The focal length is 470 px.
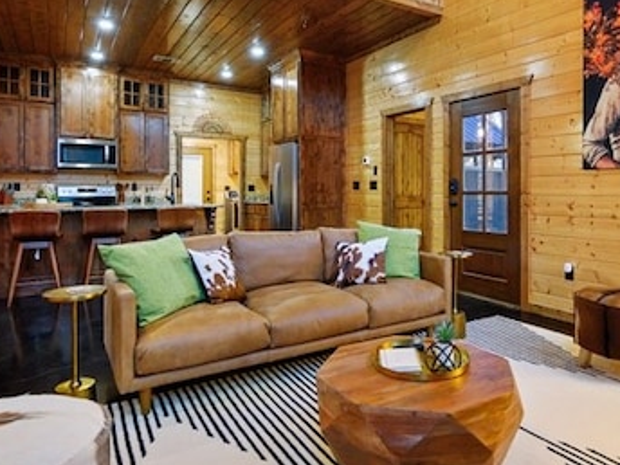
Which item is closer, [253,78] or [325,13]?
[325,13]

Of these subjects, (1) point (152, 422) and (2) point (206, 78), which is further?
(2) point (206, 78)

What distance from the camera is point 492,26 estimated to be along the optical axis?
13.7ft

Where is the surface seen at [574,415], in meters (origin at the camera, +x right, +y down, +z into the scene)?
(1.31, 0.90, 2.20)

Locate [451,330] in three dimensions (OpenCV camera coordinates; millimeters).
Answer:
(605, 407, 1929)

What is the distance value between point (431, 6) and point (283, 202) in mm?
3312

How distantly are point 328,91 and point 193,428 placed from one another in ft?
16.7

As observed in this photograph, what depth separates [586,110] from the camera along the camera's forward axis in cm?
339

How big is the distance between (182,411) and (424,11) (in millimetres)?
4344

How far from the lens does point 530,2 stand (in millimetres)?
3807

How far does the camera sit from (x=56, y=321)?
428cm

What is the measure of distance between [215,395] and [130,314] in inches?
25.3

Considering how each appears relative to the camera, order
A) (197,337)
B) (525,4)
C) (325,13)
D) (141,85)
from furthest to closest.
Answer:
(141,85)
(325,13)
(525,4)
(197,337)

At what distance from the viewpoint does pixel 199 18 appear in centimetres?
521

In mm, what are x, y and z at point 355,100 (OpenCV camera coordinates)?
(672, -1861, 6353)

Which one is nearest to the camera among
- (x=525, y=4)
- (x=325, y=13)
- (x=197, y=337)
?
(x=197, y=337)

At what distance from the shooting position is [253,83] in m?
8.25

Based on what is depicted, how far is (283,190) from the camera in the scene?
22.3 ft

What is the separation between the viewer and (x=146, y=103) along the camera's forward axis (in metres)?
7.70

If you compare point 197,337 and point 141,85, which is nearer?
point 197,337

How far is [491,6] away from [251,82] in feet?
15.7

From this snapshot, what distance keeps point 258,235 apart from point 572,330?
2.53 m

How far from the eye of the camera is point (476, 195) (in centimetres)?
458
